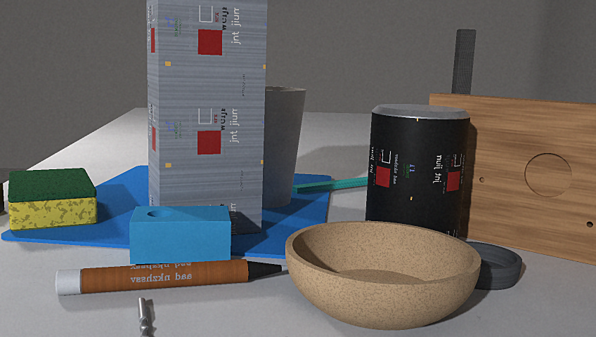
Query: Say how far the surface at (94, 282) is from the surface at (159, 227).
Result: 6.0 cm
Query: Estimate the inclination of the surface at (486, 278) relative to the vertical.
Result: 5 deg
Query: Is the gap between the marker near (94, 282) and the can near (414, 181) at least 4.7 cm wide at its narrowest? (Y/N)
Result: Y
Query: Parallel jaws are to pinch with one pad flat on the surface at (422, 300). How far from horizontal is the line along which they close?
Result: 9 deg
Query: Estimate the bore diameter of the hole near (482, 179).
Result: 0.5 cm
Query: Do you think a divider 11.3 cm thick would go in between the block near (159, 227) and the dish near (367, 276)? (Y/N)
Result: N
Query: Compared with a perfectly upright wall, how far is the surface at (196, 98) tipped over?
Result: 0 deg
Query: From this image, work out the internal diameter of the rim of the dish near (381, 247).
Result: 10.6 cm
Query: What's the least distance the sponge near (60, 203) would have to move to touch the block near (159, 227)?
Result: 6.4 cm
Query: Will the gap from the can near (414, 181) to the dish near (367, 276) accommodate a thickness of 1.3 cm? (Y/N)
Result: Y
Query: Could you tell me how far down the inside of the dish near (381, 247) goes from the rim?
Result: 2.9 cm
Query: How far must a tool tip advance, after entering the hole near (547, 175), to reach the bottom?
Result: 0.4 cm
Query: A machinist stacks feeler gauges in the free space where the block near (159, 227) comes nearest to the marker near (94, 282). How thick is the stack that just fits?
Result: 2.3 cm
